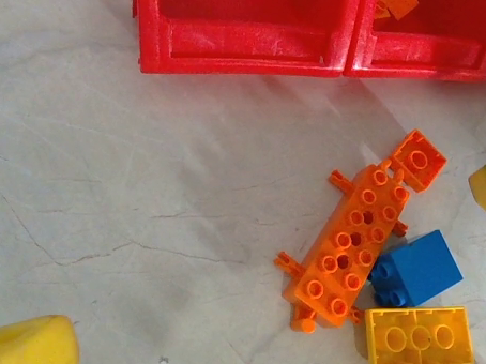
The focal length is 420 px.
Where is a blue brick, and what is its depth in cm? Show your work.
Location: (413, 273)
Endpoints: (374, 292), (451, 254)
Apparent span = √((451 - 374)² + (292 - 254)²) = 86 px
Actual span ≈ 4.9 cm
Depth = focal length · actual span / apparent span = 420 · 4.9 / 86 = 23.9 cm
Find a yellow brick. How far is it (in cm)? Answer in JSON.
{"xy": [407, 337], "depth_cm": 22.8}
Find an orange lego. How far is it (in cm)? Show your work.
Location: (415, 156)
Endpoints: (401, 145), (434, 179)
Apparent span = √((434 - 401)² + (179 - 145)²) = 47 px
Actual span ≈ 3.1 cm
Depth = focal length · actual span / apparent span = 420 · 3.1 / 47 = 27.7 cm
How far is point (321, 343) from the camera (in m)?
0.232
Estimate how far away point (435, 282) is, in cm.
23.2
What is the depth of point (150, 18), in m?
0.205
